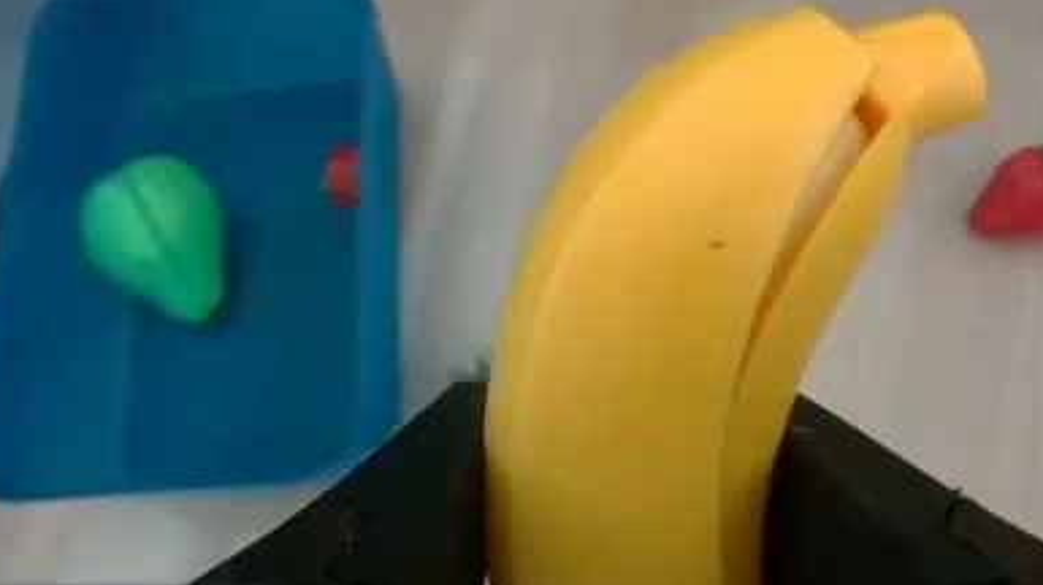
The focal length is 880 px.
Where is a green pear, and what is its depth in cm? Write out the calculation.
Position in the image: (150, 207)
Edges: (151, 155), (151, 299)
Size in pixels = 299 - 155 = 144 px
True size ~ 5.1 cm
Distance = focal length * true size / size in pixels = 880 * 5.1 / 144 = 31.2 cm
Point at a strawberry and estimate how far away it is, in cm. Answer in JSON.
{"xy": [1030, 204], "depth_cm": 29.5}
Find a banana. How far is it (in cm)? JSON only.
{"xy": [724, 193], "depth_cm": 7.1}
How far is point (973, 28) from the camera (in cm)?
34.3
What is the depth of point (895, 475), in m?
0.077
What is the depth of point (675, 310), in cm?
7.2
